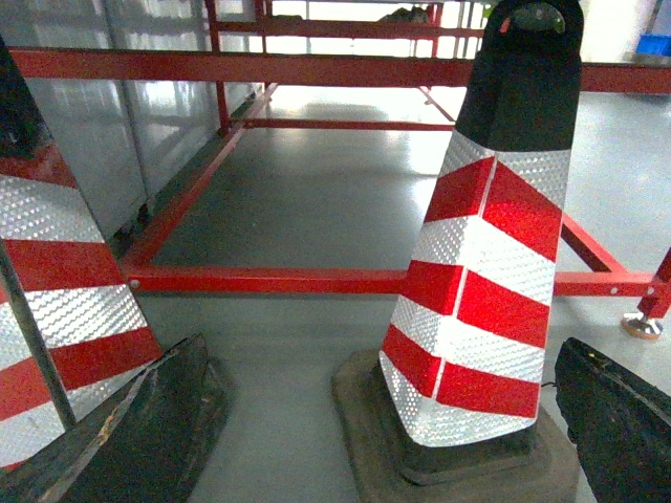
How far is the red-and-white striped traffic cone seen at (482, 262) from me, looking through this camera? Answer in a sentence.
In this image, the depth of the red-and-white striped traffic cone seen at (482, 262) is roughly 49.1 cm.

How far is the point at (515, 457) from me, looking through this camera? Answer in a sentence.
In this image, the depth of the point at (515, 457) is roughly 65.5 cm.

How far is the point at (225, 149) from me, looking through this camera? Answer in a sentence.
In this image, the depth of the point at (225, 149) is roughly 166.4 cm.

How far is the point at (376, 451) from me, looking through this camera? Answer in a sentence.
In this image, the depth of the point at (376, 451) is roughly 67.8 cm.

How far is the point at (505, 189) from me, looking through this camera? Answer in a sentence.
In this image, the depth of the point at (505, 189) is roughly 45.8 cm.

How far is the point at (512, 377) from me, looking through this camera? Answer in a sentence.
In this image, the depth of the point at (512, 377) is roughly 57.8 cm.

